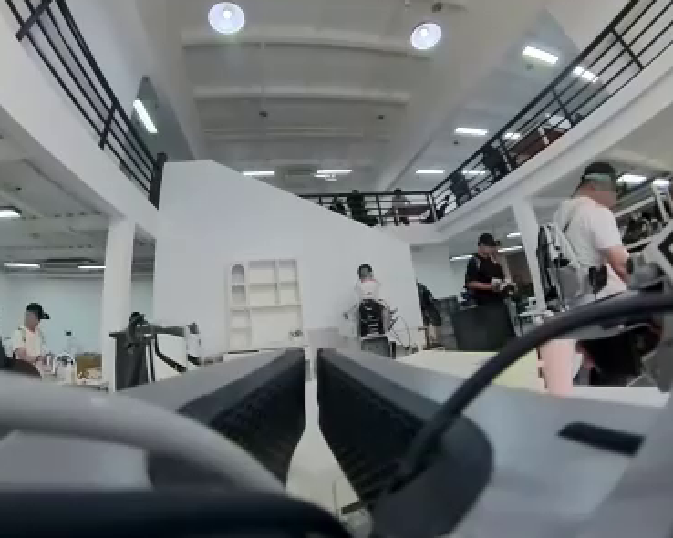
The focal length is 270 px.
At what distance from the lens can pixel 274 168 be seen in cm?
823.5

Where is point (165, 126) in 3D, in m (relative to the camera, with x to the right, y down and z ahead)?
(-4.045, -3.238, 5.114)

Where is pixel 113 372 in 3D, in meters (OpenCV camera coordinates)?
(-2.131, 1.144, 2.218)

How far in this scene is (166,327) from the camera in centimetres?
244.8

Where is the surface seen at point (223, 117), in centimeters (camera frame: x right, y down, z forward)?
(-281.4, -372.9, 577.5)

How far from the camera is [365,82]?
18.471ft

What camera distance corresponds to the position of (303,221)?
4111mm

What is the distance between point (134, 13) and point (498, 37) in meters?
6.012

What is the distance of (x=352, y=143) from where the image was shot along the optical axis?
777.1cm

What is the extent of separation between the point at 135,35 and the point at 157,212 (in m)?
2.689

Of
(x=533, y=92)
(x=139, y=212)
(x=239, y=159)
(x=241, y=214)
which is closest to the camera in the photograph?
(x=139, y=212)

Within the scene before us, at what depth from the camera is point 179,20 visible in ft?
10.421

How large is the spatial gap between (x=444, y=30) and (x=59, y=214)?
310.60 inches

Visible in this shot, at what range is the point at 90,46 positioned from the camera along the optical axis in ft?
5.466

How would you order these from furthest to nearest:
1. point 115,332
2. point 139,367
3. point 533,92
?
point 533,92, point 115,332, point 139,367

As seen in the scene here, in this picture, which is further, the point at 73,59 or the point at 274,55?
the point at 274,55

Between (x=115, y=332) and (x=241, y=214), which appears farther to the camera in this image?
(x=241, y=214)

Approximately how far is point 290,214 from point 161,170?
2317 millimetres

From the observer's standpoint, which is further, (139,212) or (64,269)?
(64,269)

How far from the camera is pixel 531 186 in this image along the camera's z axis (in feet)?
13.024

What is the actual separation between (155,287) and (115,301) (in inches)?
38.18

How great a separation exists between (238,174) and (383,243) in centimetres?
263.5

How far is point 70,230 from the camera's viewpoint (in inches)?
116.01
